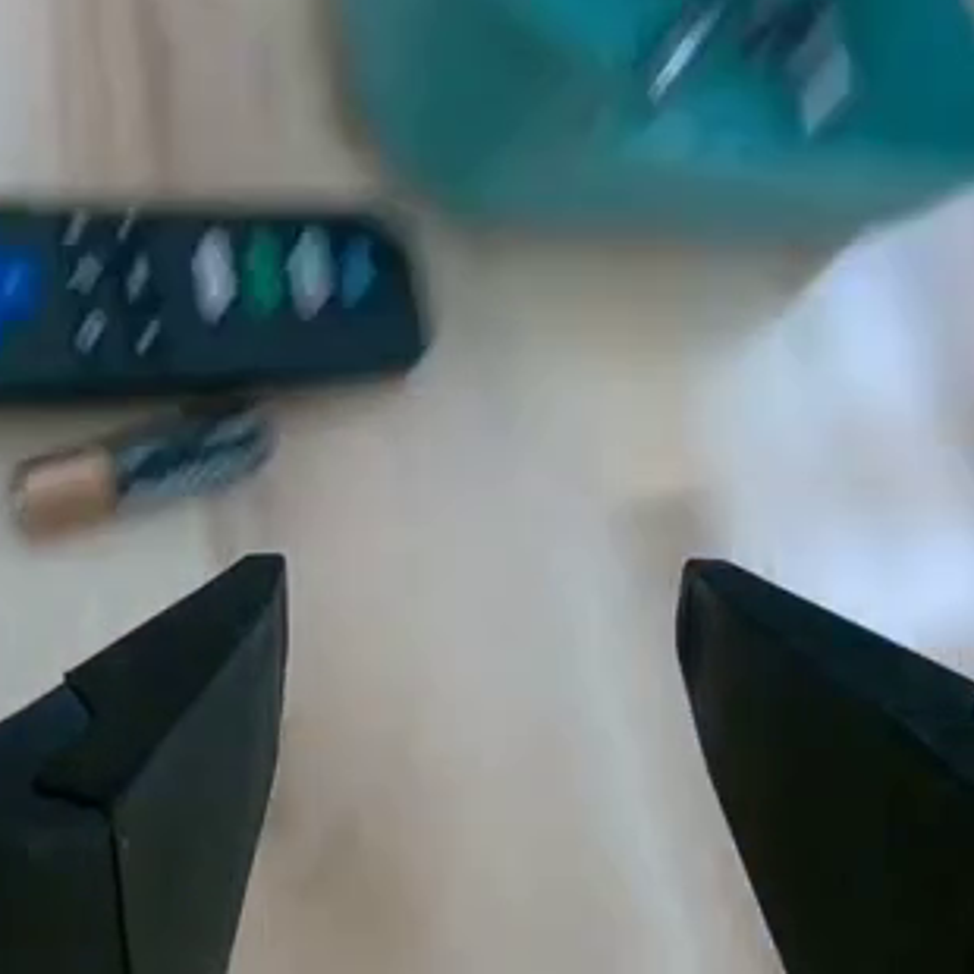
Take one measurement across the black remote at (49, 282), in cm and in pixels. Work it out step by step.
Physical size ~ 3.9 cm
Endpoints: (48, 207), (53, 402)
Size in the image = sqrt((53 - 48)**2 + (402 - 207)**2) = 195 px
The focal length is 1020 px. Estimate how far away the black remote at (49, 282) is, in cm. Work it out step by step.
Depth = focal length * physical size / size in the image = 1020 * 3.9 / 195 = 20.4 cm
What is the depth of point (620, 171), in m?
0.23
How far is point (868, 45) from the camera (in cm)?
32.5
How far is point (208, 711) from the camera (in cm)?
7.5
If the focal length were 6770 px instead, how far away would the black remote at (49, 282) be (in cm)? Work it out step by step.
Depth = focal length * physical size / size in the image = 6770 * 3.9 / 195 = 135.4 cm
